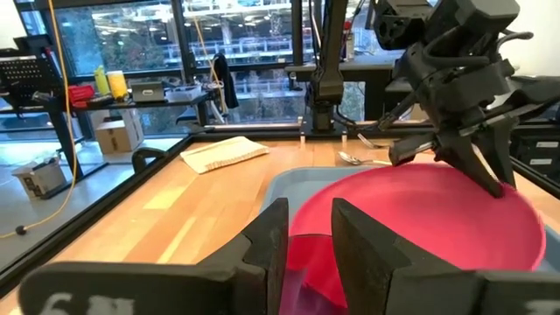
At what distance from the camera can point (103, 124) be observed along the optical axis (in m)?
3.09

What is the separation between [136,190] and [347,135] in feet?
1.81

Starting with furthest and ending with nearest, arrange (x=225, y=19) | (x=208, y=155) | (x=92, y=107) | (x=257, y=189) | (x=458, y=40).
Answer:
(x=225, y=19) → (x=92, y=107) → (x=208, y=155) → (x=257, y=189) → (x=458, y=40)

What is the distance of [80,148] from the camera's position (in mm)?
3398

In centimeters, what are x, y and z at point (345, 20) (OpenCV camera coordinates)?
(13.3, -29.5, 59.6)

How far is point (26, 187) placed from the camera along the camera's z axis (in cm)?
251.4

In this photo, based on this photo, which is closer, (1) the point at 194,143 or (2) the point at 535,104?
(2) the point at 535,104

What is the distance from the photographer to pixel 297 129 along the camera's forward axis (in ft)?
2.84

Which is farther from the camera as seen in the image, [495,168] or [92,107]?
[92,107]

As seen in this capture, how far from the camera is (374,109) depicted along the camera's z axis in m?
1.18

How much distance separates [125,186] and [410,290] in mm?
633

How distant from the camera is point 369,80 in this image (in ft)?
3.76

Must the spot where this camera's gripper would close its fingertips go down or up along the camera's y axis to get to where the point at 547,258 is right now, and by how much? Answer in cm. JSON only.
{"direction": "down", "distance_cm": 9.8}

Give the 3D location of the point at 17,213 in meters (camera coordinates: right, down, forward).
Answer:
(-2.189, 0.439, 2.319)

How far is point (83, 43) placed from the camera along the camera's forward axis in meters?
3.25

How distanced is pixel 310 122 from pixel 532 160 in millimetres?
616

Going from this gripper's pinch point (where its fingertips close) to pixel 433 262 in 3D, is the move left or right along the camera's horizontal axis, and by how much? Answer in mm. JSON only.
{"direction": "right", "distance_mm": 22}

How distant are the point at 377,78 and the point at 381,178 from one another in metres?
0.90

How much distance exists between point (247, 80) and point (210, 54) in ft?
1.65

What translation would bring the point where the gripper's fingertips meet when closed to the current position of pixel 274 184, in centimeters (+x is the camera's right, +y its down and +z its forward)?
(-2.5, 2.4, 39.3)

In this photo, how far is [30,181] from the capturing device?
8.092ft

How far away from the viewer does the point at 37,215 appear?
2.26 m

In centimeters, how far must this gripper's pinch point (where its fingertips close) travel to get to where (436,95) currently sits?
26.8

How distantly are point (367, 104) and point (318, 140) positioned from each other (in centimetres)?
49.0

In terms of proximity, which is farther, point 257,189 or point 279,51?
point 279,51

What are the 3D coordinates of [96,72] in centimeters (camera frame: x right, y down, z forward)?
(-142.6, -67.3, 215.1)

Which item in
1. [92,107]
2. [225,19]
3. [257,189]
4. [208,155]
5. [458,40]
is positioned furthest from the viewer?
[225,19]
